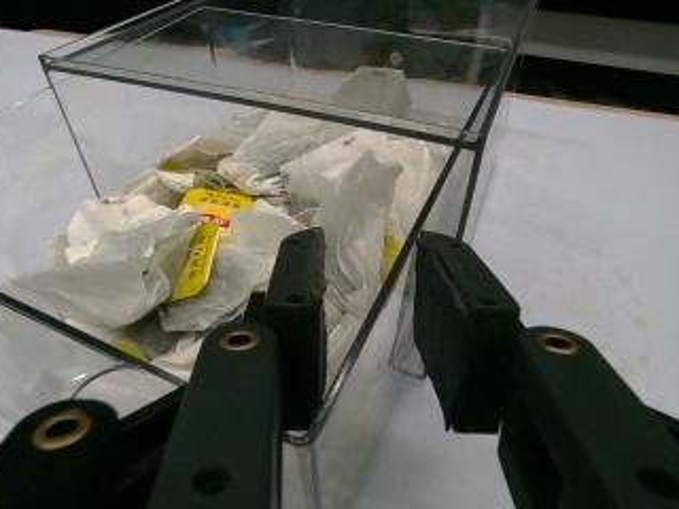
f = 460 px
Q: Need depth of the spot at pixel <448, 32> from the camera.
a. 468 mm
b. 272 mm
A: b. 272 mm
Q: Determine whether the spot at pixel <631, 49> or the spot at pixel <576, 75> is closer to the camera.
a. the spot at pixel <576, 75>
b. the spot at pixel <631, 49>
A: b. the spot at pixel <631, 49>
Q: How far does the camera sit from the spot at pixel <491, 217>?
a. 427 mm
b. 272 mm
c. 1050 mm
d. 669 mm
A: b. 272 mm
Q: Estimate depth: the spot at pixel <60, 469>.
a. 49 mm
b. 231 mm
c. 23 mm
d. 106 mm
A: a. 49 mm
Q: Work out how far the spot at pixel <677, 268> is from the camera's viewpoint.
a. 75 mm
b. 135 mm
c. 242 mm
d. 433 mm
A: c. 242 mm
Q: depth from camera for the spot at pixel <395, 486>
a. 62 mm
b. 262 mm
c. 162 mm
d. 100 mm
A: c. 162 mm
